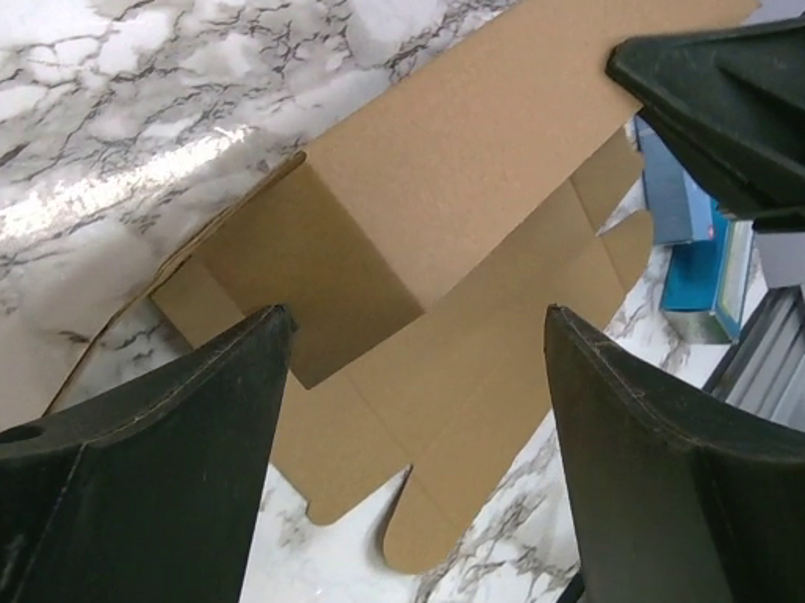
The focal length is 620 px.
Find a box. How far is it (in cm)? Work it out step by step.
Pixel: (703, 298)
Edge pixels: (669, 267), (748, 279)
Size in the image = sqrt((748 - 669)**2 + (279 - 267)**2) = 80 px
Physical size ~ 6.3 cm
Distance from the camera = focal length * physical size / size in the image = 620 * 6.3 / 80 = 48.8 cm
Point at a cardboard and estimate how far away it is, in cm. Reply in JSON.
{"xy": [425, 232], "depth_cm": 15.1}
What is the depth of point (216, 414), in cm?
10.2
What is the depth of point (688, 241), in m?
0.45
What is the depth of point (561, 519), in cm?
35.1
